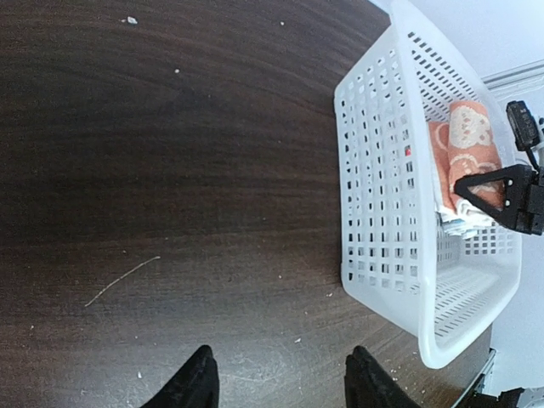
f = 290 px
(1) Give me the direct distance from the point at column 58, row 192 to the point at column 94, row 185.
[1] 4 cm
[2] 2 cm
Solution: [2]
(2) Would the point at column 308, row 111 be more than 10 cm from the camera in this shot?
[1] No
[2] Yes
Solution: [2]
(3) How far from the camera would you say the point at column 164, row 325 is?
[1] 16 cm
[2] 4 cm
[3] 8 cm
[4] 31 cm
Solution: [1]
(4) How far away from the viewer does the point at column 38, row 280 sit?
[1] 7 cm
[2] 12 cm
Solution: [2]
